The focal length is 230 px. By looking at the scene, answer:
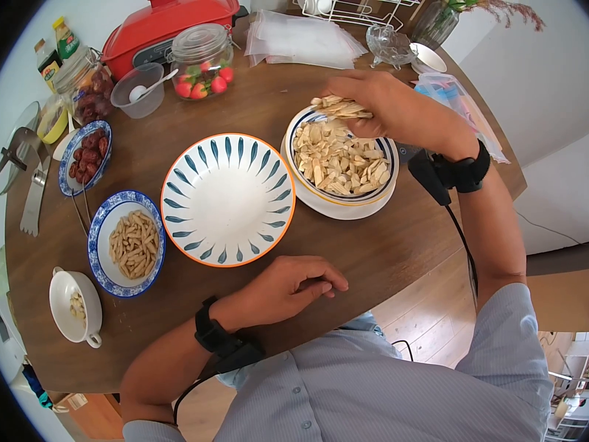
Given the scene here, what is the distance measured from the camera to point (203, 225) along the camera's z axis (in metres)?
0.298

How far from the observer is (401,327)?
1075 mm

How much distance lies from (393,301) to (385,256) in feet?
2.954

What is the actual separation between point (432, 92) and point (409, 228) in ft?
0.978

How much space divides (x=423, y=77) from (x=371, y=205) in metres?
0.330

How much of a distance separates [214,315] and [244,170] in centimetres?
20.5

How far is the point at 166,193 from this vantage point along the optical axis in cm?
26.1

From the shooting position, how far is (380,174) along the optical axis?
12.67 inches

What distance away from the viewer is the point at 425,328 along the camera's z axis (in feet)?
3.586

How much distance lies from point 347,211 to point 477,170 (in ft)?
0.649

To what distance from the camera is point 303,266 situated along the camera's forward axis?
9.89 inches

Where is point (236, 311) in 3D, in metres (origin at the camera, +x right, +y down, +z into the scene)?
(-0.066, 0.101, 0.233)

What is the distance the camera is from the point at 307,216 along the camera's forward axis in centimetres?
32.7

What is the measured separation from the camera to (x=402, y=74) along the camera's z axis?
17.66 inches

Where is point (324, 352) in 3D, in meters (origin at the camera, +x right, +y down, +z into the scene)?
(0.044, 0.205, 0.305)

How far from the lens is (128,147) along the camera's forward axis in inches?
12.49

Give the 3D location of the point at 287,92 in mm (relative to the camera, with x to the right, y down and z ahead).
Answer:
(-17, -245, 382)
